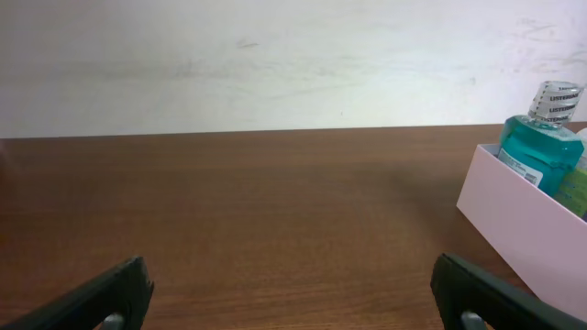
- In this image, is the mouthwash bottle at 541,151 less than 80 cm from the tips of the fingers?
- Yes.
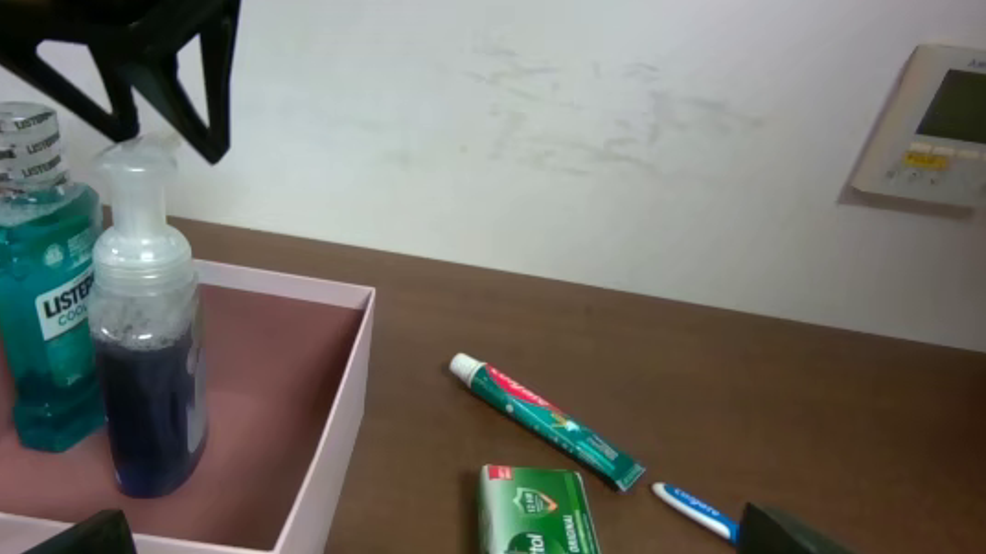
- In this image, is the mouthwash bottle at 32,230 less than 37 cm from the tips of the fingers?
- Yes.
